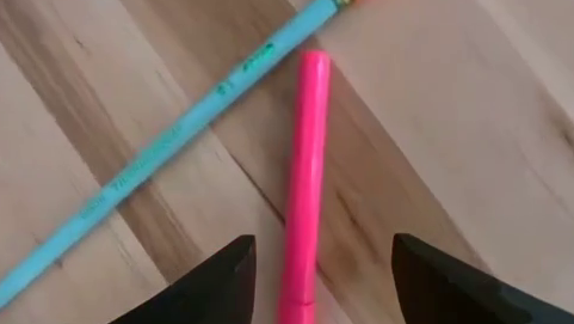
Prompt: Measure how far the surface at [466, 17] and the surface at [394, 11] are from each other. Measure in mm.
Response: Around 20 mm

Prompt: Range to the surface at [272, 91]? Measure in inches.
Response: Around 4.7 in

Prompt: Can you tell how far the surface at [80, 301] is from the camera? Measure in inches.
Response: Around 5.2 in

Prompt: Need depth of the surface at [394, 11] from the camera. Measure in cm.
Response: Around 11.4 cm

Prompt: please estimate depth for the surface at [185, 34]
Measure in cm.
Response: Around 12.5 cm

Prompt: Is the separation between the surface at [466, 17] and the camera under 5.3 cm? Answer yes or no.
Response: No

